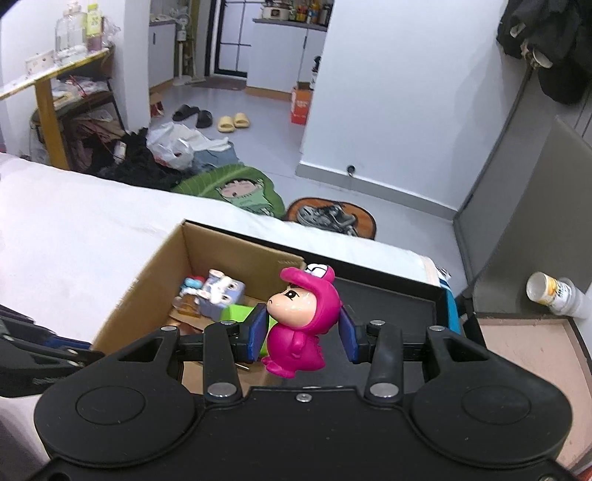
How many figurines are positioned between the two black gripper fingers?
One figurine
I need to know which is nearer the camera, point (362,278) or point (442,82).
point (362,278)
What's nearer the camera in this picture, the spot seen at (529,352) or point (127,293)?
point (127,293)
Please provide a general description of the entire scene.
A black gripper is in the foreground, with a pink figurine between its fingers, above a white-covered surface that holds an open cardboard box containing small colorful items and a dark container. Behind this surface, footwear, mats and other household items lie on the grey floor of a room with white walls.
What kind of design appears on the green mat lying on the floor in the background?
The green mat bears a cartoon-like face.
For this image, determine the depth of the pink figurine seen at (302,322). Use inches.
5.0 inches
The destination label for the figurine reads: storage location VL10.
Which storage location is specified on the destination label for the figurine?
The specified storage location is VL10.
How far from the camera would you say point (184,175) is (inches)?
49.6 inches
